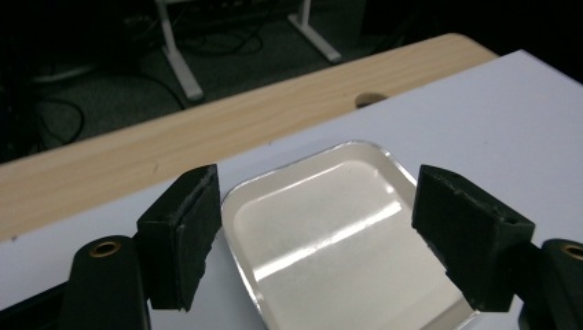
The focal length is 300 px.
For the log: distance between the purple table at column 523, row 117 and the spot at pixel column 198, row 81 (meters)? Number only.

1.29

Depth comparison between the spot at pixel column 249, row 30 and the dish at column 337, row 241: which is farther?

spot at pixel column 249, row 30

please estimate depth for the spot at pixel column 198, row 81
[meters] Number only.

1.37

How much more distant than the purple table at column 523, row 117 is the spot at pixel column 219, row 85 (meters)? Number only.

1.04

Camera-to-spot at pixel column 61, row 110 range (meters)? Number only.

1.20

Identify whichever of the spot at pixel column 224, row 263 and the spot at pixel column 41, row 69 lies farther from the camera.

spot at pixel column 41, row 69

What's the camera's distance to the spot at pixel column 165, row 102 (meters)? Number only.

1.28

